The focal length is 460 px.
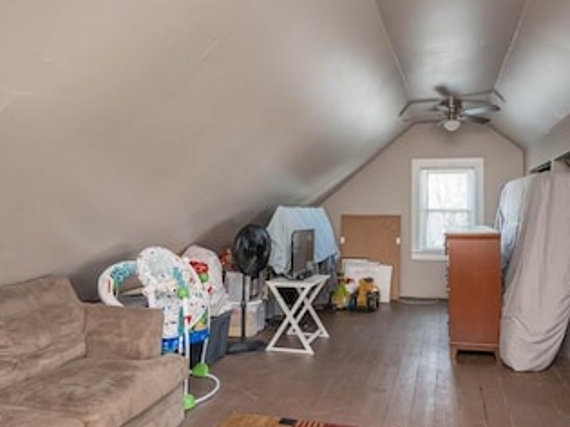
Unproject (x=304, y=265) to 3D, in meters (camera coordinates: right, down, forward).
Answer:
(0.23, 0.55, 4.91)

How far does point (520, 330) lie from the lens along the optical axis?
143 inches

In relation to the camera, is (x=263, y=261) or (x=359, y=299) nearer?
(x=263, y=261)

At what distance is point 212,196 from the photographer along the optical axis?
3970 mm

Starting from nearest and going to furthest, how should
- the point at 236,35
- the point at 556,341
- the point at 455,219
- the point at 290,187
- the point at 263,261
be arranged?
the point at 236,35, the point at 556,341, the point at 263,261, the point at 290,187, the point at 455,219

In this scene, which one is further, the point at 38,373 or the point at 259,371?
the point at 259,371

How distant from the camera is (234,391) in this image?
338 centimetres

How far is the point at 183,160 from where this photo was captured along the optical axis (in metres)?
3.16

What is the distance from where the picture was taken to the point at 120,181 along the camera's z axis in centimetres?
290

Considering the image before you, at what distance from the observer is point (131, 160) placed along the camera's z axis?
278 cm

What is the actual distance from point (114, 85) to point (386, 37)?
2171 mm

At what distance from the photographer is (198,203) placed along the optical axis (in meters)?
3.89

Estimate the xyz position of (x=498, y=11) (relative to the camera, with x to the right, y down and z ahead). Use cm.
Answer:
(141, -132, 293)

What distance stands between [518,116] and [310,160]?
2385 mm

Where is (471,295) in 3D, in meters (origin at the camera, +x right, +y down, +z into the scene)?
(1.67, 0.74, 3.98)

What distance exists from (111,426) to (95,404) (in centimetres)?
13

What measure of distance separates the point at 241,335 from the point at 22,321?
230cm

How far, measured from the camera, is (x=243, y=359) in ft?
13.5

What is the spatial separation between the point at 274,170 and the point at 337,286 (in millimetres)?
2553

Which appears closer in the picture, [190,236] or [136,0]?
[136,0]

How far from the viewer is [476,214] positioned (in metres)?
6.52

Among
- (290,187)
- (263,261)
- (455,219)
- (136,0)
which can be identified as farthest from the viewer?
(455,219)

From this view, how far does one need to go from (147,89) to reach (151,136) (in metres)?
0.40
